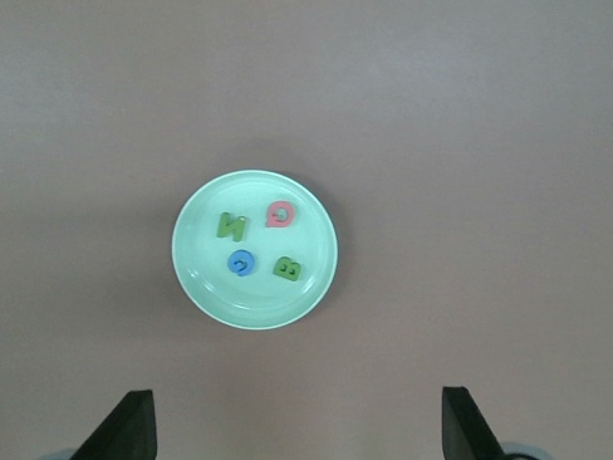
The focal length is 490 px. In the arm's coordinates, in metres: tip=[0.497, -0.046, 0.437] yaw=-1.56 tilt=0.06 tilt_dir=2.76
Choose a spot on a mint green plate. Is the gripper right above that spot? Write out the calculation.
Mint green plate: at (295, 255)
Spot straight below the gripper: (326, 205)
Gap right in the picture ~ -0.040 m
Gap up in the picture ~ -0.062 m
Picture right, in the arm's axes = (cos(yaw), sin(yaw)) = (cos(-1.56), sin(-1.56)) = (0.011, -1.000)
Picture up, in the arm's axes = (-sin(yaw), cos(yaw)) = (1.000, 0.011)
Move = gap right * picture right + gap up * picture up = -0.040 * (0.011, -1.000) + (-0.062) * (1.000, 0.011) = (-0.062, 0.039) m
Goal = tip + move = (0.497, -0.046) + (-0.062, 0.039) = (0.435, -0.007) m
Length of the move = sqrt((-0.062)**2 + 0.039**2) = 0.073 m
Lined up (within 0.02 m)? 0.073 >= 0.02, so no
